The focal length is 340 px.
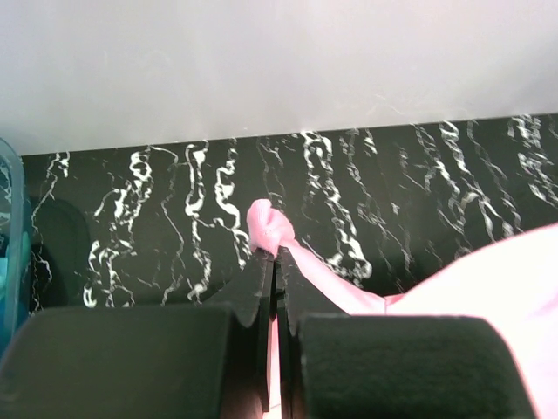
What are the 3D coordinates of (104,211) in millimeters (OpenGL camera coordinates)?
(-212, 1, -406)

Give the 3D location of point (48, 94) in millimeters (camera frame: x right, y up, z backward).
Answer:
(-237, 120, -343)

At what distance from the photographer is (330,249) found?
0.418 meters

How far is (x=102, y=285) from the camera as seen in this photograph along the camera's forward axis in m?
0.372

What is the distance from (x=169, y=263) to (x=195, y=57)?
0.732 feet

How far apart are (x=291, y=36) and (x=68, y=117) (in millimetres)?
261

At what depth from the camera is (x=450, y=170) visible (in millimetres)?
486

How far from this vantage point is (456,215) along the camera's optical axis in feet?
1.501

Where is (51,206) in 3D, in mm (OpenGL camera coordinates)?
(-274, 7, -402)

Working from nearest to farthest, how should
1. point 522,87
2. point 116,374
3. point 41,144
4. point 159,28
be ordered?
point 116,374 < point 159,28 < point 41,144 < point 522,87

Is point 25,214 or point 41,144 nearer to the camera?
point 25,214

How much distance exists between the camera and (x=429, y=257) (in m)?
0.428

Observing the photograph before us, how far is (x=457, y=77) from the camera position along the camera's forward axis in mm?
430

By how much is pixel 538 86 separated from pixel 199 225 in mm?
514

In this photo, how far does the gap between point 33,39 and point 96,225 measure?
0.648 ft

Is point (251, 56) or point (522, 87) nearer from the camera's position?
point (251, 56)

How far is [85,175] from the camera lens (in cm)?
42.2

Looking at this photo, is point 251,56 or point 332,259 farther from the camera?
point 332,259

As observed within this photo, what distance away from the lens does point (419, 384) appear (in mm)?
38

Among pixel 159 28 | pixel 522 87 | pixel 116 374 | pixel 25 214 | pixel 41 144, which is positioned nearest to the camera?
pixel 116 374

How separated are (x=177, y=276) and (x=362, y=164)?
28.4cm

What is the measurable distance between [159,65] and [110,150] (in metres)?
0.161

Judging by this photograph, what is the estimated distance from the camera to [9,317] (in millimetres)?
283
